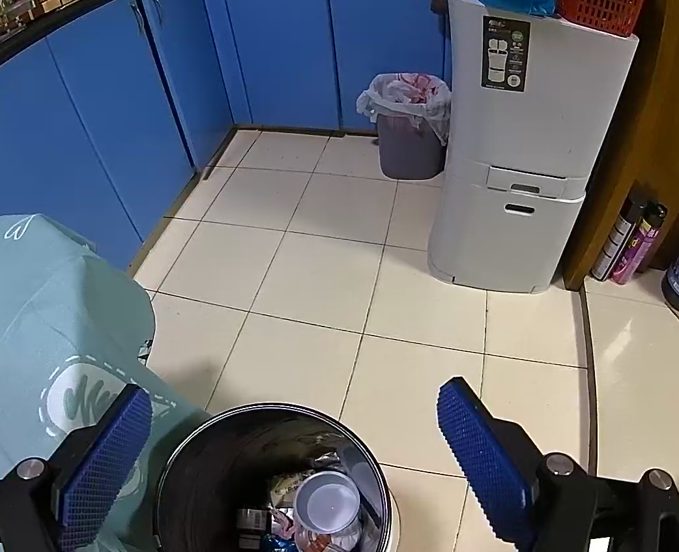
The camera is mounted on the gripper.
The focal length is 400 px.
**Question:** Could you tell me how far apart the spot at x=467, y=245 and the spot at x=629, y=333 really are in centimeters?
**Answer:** 52.8 centimetres

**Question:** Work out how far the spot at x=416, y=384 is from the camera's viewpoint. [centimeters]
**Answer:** 87.1 centimetres

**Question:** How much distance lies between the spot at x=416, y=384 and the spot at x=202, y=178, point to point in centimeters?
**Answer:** 106.7 centimetres

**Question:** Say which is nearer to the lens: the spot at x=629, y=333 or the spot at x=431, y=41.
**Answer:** the spot at x=629, y=333

